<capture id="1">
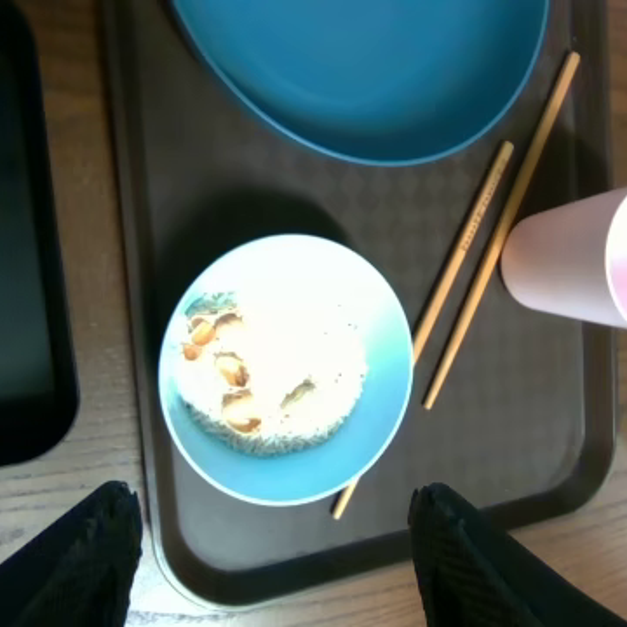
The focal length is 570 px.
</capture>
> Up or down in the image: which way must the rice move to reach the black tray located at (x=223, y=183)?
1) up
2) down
1)
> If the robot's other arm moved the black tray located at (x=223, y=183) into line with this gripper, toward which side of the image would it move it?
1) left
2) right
2)
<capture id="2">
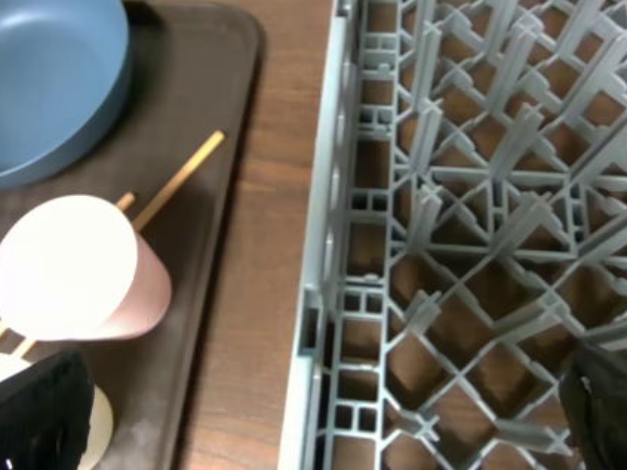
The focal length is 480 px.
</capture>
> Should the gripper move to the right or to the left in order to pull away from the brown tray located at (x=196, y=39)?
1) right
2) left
1)
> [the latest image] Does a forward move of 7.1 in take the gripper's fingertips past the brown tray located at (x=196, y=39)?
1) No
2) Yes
1)
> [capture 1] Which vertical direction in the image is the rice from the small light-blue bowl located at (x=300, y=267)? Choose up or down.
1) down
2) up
1)
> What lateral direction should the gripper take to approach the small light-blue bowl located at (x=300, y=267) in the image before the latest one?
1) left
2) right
2)
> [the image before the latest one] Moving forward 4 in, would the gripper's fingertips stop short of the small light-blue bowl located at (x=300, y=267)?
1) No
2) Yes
2)
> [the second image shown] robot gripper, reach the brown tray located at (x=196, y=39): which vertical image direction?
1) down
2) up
2)
